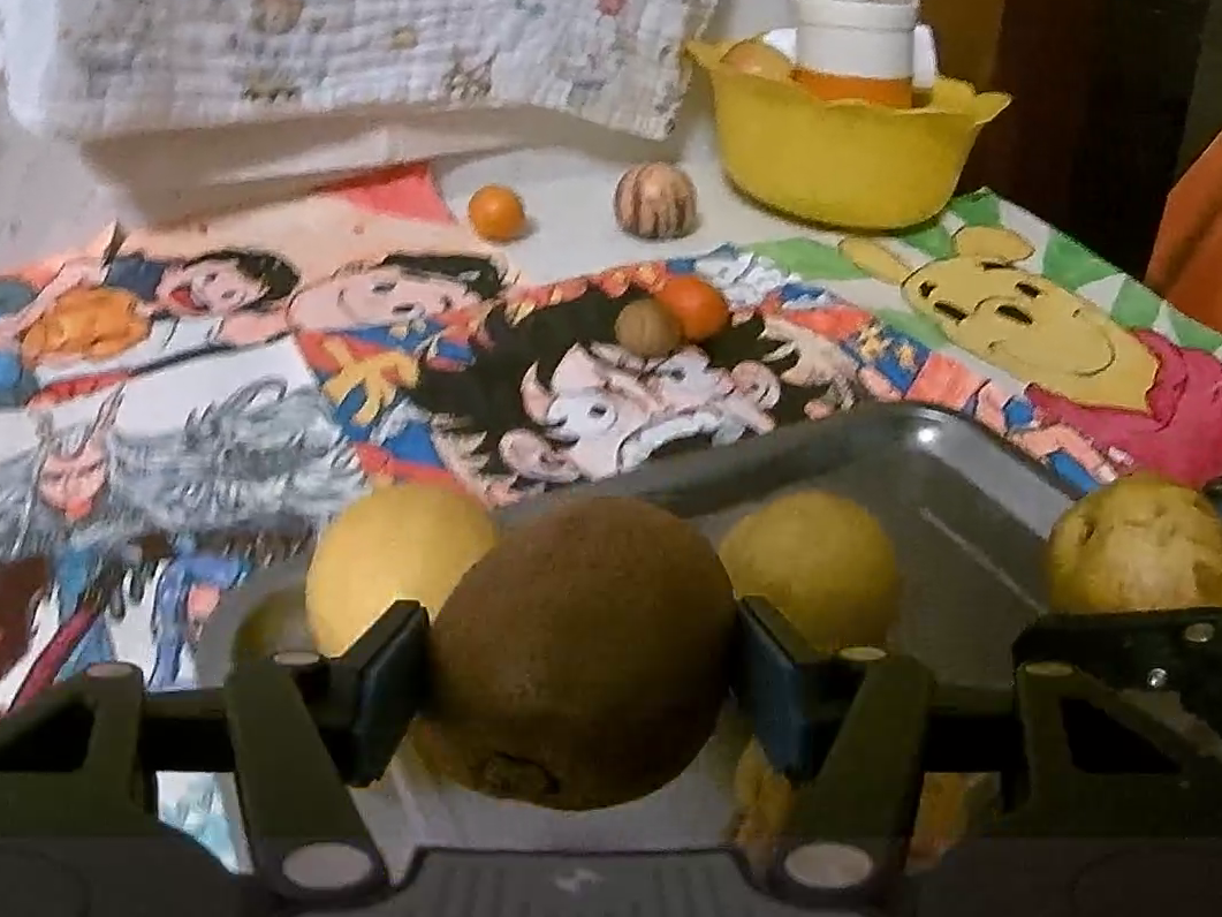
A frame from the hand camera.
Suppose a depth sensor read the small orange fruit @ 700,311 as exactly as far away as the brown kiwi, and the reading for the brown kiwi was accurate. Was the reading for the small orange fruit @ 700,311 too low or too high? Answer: too low
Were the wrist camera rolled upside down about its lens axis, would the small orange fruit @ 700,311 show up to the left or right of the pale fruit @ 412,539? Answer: left
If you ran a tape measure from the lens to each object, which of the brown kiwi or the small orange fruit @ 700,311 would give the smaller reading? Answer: the brown kiwi
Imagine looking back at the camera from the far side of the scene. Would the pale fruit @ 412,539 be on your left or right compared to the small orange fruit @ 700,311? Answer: right
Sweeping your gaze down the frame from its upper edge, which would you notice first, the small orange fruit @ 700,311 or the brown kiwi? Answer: the small orange fruit
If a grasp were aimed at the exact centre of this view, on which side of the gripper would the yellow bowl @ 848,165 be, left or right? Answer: right
